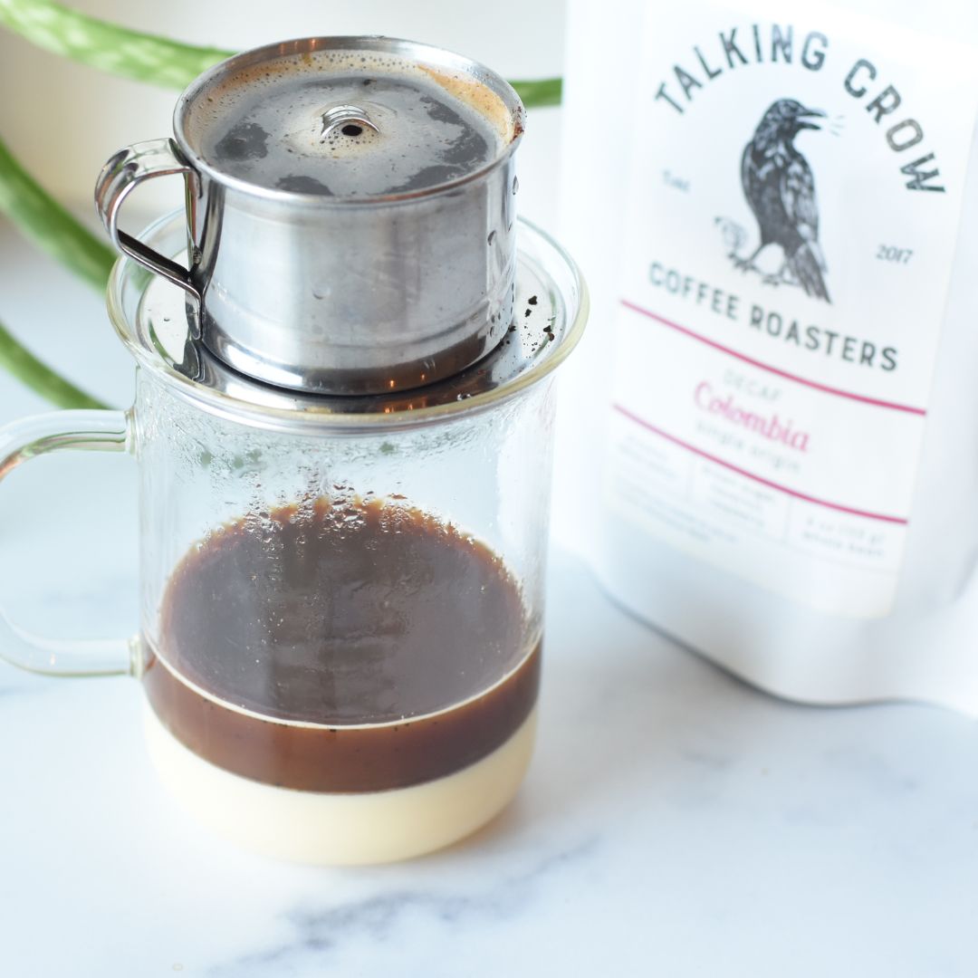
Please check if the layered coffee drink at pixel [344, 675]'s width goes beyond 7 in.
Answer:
no
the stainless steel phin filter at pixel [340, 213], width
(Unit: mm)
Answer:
~69 mm
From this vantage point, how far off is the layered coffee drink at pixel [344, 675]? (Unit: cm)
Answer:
~49.0 cm
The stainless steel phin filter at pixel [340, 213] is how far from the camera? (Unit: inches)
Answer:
~16.9 in
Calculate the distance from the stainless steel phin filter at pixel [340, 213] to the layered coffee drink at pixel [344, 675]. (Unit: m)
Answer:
~0.108 m
